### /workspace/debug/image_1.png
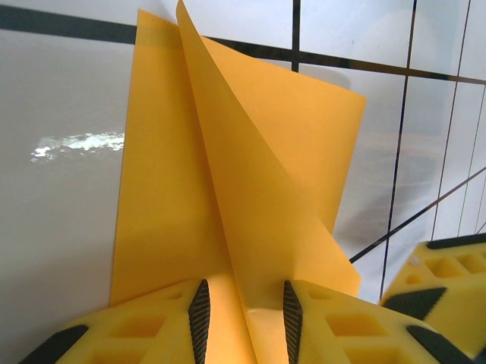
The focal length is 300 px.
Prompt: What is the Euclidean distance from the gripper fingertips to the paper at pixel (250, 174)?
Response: approx. 4 centimetres

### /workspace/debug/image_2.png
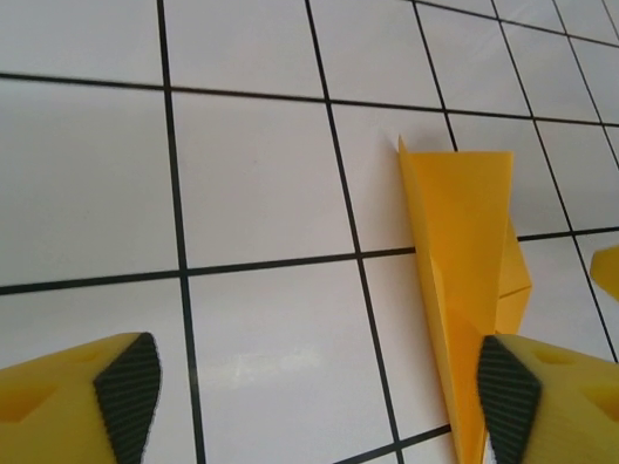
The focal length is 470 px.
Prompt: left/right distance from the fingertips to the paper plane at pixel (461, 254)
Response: right 8 centimetres

